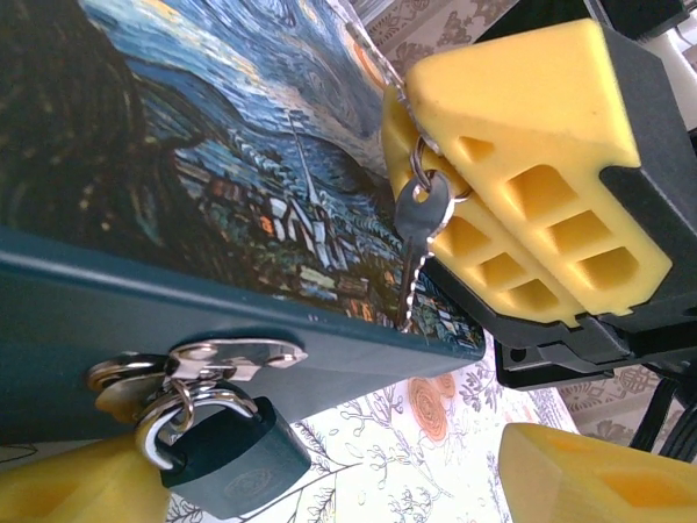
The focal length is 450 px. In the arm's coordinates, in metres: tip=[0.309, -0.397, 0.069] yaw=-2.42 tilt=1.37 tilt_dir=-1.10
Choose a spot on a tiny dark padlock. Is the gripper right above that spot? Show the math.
Tiny dark padlock: pixel (236, 461)
Going straight down, the gripper lands at: (187, 503)
Error right in the image ≈ -0.022 m, after correcting for the viewing angle (in raw pixels, the point is right of the landing spot)
Error up in the image ≈ -0.010 m, after correcting for the viewing angle (in raw pixels, the point is above the landing spot)
Image right, in the arm's axes = (cos(yaw), sin(yaw)) = (cos(-2.42), sin(-2.42)) = (-0.751, -0.661)
Image up, in the arm's axes = (-sin(yaw), cos(yaw)) = (0.661, -0.751)
Move = error right × image right + error up × image up = -0.022 × (-0.751, -0.661) + (-0.010) × (0.661, -0.751) = (0.010, 0.022) m
Goal = tip + move = (0.309, -0.397) + (0.010, 0.022) = (0.319, -0.375) m
Length of the move = √(0.010² + 0.022²) = 0.024 m
Lined up (within 0.02 m)? 0.024 ≥ 0.02, so no
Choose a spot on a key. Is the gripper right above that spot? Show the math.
Key: pixel (419, 220)
Going straight down, the gripper lands at: (187, 503)
Error right in the image ≈ -0.017 m, after correcting for the viewing angle (in raw pixels, the point is right of the landing spot)
Error up in the image ≈ 0.028 m
Image right, in the arm's axes = (cos(yaw), sin(yaw)) = (cos(-2.42), sin(-2.42)) = (-0.751, -0.661)
Image up, in the arm's axes = (-sin(yaw), cos(yaw)) = (0.661, -0.751)
Move = error right × image right + error up × image up = -0.017 × (-0.751, -0.661) + 0.028 × (0.661, -0.751) = (0.031, -0.010) m
Goal = tip + move = (0.309, -0.397) + (0.031, -0.010) = (0.340, -0.407) m
Length of the move = √(0.031² + (-0.010)²) = 0.033 m
Lined up (within 0.02 m)? 0.033 ≥ 0.02, so no
